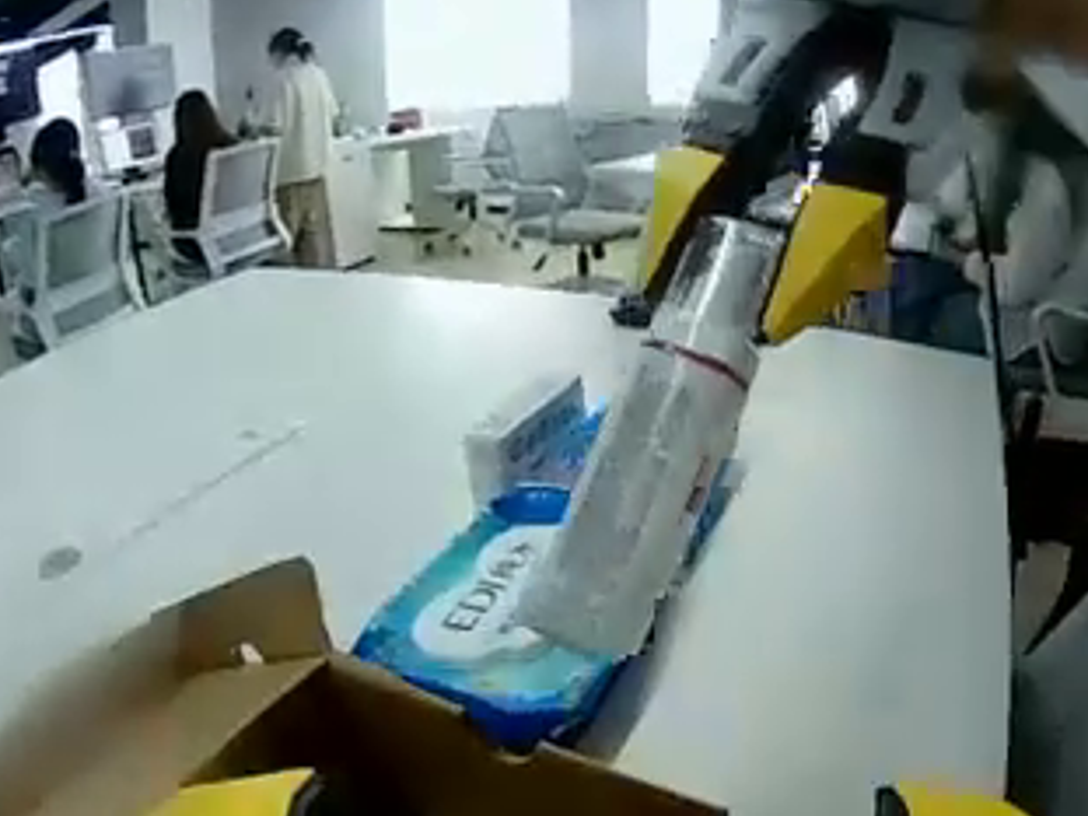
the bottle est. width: 3 centimeters
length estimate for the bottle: 12 centimeters
